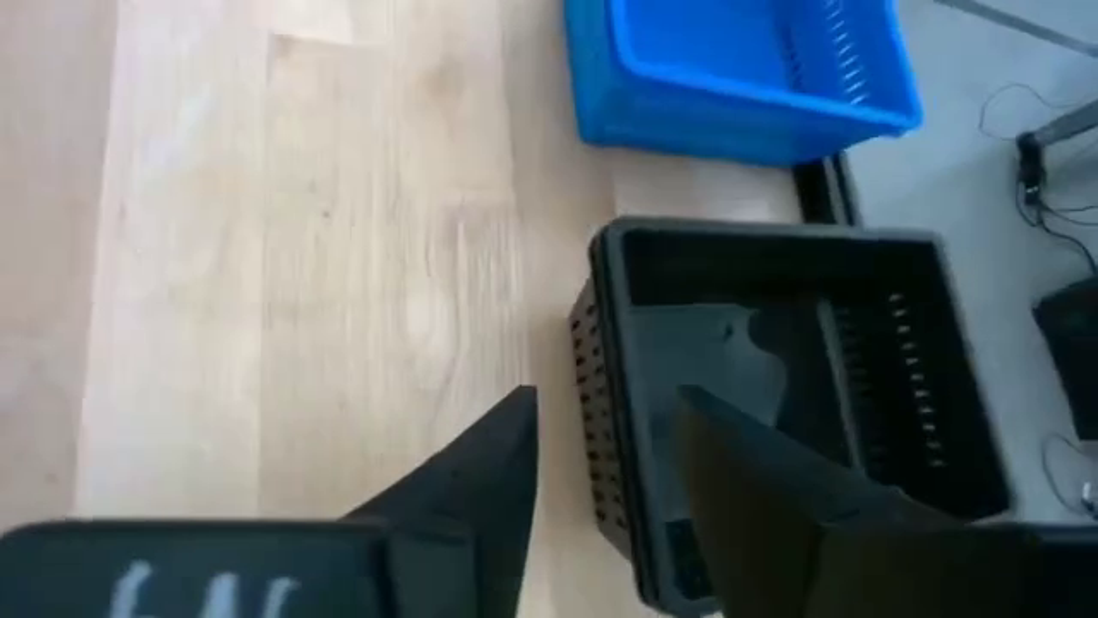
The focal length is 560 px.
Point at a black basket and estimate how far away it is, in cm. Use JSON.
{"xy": [810, 306], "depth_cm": 25.3}
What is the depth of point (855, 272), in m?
0.231
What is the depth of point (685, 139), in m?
0.244
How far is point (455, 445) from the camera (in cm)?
7.7
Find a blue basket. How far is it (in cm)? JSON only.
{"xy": [772, 114], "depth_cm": 21.8}
